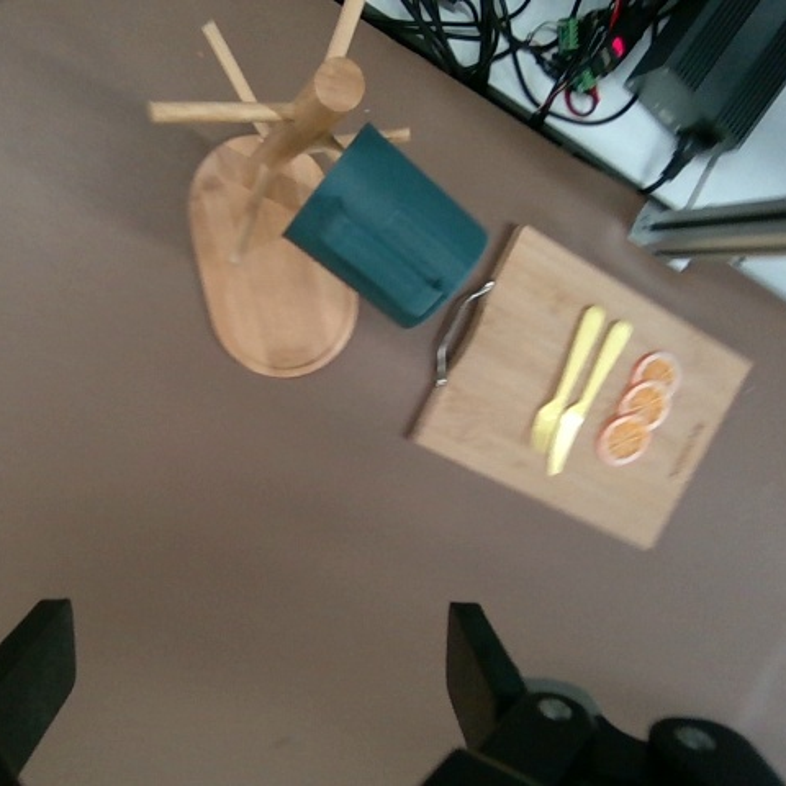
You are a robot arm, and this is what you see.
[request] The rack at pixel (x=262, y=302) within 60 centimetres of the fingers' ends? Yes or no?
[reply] yes
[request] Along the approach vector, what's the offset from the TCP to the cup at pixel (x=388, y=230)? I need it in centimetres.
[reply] 18.8 centimetres or so.
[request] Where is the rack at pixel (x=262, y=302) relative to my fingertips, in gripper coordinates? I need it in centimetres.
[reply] Move 2.5 centimetres to the left, 11.5 centimetres up and 43.0 centimetres forward.
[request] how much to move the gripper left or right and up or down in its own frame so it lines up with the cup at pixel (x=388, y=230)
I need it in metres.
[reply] The sideways and vertical offset from the gripper's axis to the cup at pixel (x=388, y=230) is 0.057 metres to the right and 0.137 metres up.
